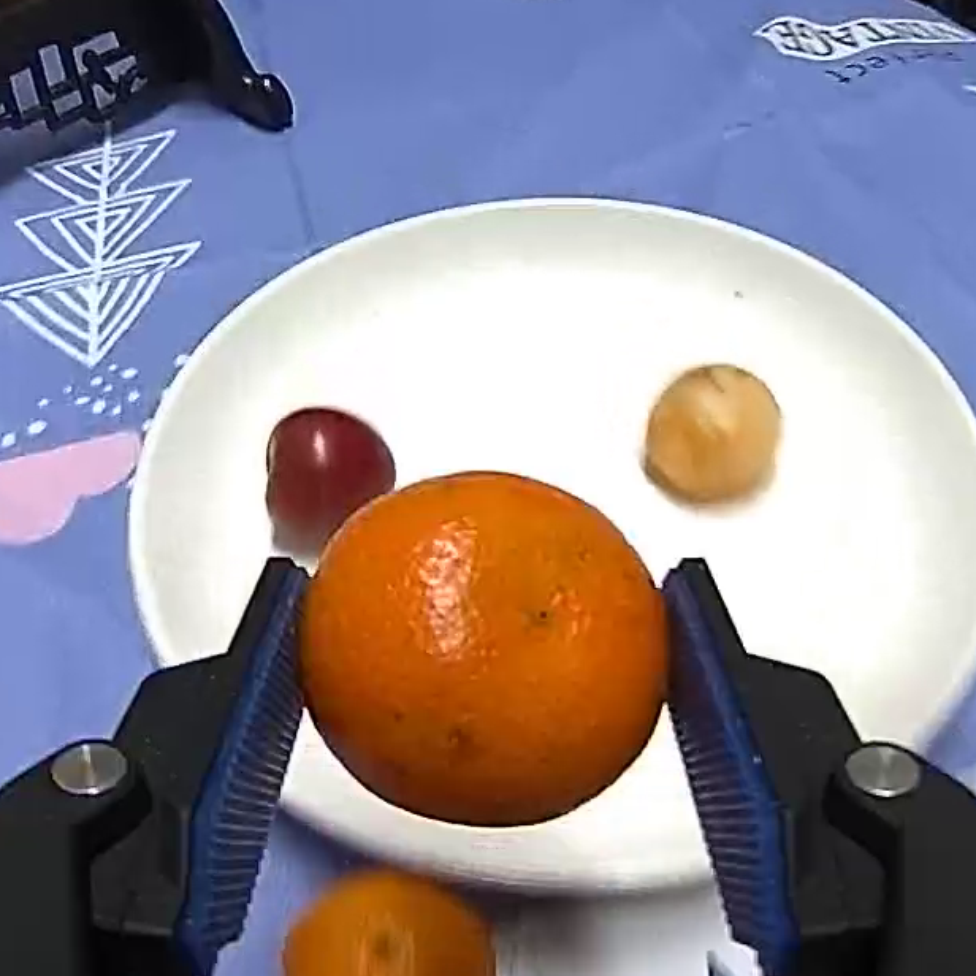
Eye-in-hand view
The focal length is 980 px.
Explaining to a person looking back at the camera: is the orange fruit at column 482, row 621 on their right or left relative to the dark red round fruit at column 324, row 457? left
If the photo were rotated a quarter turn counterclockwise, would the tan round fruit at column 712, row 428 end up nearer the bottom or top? top
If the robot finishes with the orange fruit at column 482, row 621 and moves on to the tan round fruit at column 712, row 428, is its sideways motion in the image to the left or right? right
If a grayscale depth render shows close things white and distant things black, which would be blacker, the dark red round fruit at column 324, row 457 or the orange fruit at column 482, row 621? the dark red round fruit
